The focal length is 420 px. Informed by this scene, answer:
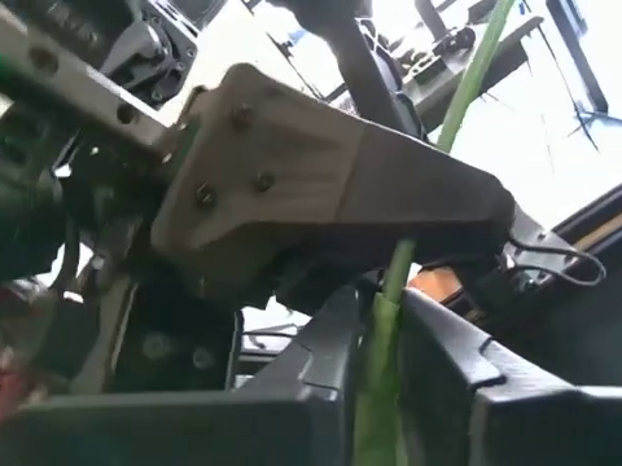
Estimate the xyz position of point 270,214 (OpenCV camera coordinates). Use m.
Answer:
(-0.010, -0.005, 0.107)

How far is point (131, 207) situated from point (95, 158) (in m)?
0.02

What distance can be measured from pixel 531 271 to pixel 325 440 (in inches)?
16.56

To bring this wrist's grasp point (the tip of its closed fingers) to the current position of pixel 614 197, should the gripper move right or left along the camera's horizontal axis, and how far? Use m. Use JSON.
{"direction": "right", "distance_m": 0.294}

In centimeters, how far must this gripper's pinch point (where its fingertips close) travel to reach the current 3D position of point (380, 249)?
1.4

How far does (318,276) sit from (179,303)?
0.04 m

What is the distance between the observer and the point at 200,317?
0.13 meters

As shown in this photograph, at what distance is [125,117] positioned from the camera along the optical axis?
113 millimetres

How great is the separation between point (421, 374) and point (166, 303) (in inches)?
3.20

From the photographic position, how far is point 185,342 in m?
0.13

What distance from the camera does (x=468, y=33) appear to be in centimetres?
80.8

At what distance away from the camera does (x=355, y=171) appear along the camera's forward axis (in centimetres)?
10.0

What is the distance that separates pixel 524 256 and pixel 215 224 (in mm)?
382

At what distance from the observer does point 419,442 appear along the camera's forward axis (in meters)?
0.09

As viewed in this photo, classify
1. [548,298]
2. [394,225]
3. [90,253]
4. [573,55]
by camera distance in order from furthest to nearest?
[573,55]
[548,298]
[90,253]
[394,225]

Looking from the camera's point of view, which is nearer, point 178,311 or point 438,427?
point 438,427

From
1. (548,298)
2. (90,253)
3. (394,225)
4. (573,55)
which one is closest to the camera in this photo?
(394,225)

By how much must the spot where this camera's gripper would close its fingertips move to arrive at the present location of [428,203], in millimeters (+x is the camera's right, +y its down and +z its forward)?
(7, -25, -15)

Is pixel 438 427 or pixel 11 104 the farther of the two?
pixel 11 104

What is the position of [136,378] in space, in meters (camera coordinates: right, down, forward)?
(-0.050, 0.042, 0.126)

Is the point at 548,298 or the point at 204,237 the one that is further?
the point at 548,298

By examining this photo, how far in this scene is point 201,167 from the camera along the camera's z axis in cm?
10.9

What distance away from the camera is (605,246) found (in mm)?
375

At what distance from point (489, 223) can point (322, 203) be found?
0.127 ft

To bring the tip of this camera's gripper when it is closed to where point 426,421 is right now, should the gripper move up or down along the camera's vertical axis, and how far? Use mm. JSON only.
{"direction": "down", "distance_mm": 19}

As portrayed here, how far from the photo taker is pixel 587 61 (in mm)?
2070

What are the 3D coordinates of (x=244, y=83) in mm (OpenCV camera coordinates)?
(-17, -38, 109)
